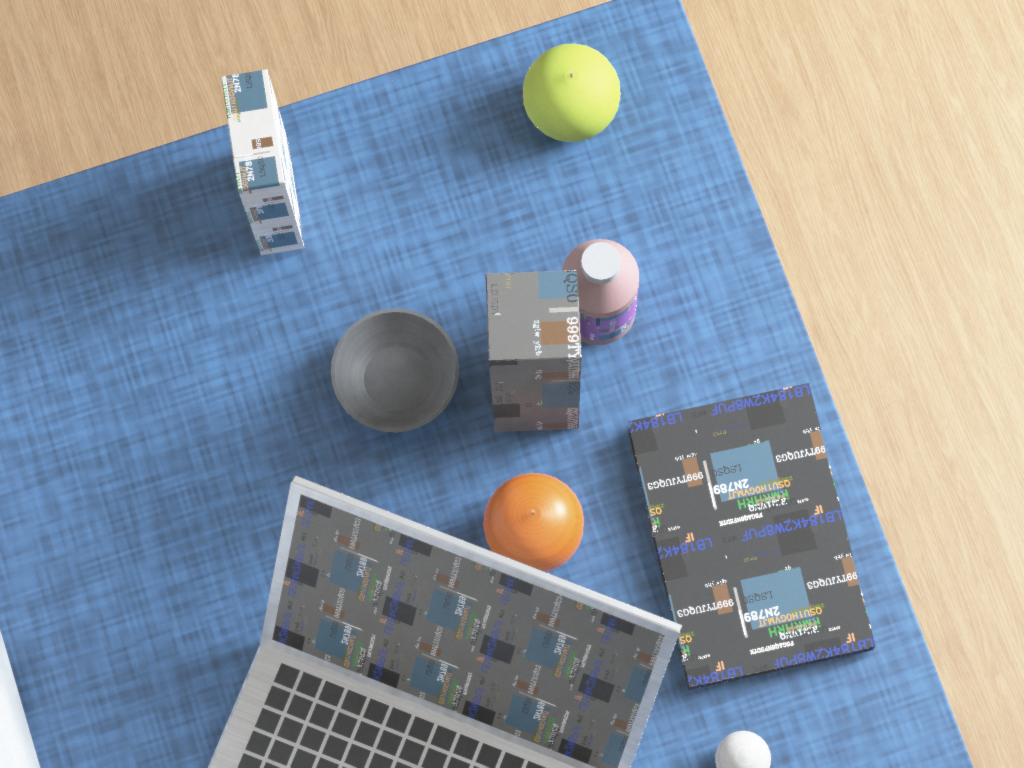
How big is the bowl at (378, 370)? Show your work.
Real size ≈ 10.2 cm
Endpoints: (331, 370), (458, 370)
Size in pixels = 458 − 331 = 127 px
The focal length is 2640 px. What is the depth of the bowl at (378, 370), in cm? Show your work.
Distance = focal length × real size ÷ size in pixels = 2640 × 10.2 ÷ 127 = 212.0 cm
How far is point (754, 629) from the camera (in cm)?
207.2
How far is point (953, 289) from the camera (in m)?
2.81
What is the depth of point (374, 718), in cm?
206.7
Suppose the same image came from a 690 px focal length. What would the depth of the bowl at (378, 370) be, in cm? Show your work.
Distance = focal length × real size ÷ size in pixels = 690 × 10.2 ÷ 127 = 55.4 cm
